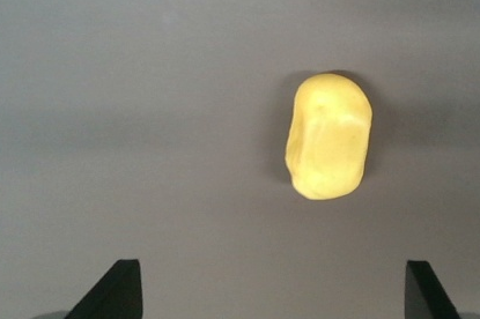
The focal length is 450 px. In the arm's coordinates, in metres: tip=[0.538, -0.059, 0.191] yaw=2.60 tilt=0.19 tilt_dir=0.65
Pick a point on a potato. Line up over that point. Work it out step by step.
Potato: at (330, 136)
Spot straight below the gripper: (301, 157)
Gap right in the image ≈ 0.019 m
Gap up in the image ≈ 0.015 m
Image right, in the arm's axes = (cos(yaw), sin(yaw)) = (cos(2.60), sin(2.60)) = (-0.857, 0.516)
Image up, in the arm's axes = (-sin(yaw), cos(yaw)) = (-0.516, -0.857)
Move = gap right × image right + gap up × image up = 0.019 × (-0.857, 0.516) + 0.015 × (-0.516, -0.857) = (-0.024, -0.003) m
Target = tip + move = (0.538, -0.059) + (-0.024, -0.003) = (0.514, -0.062) m
Distance to move = √((-0.024)² + (-0.003)²) = 0.024 m
Already lined up (within 0.02 m)? 0.024 ≥ 0.02, so no
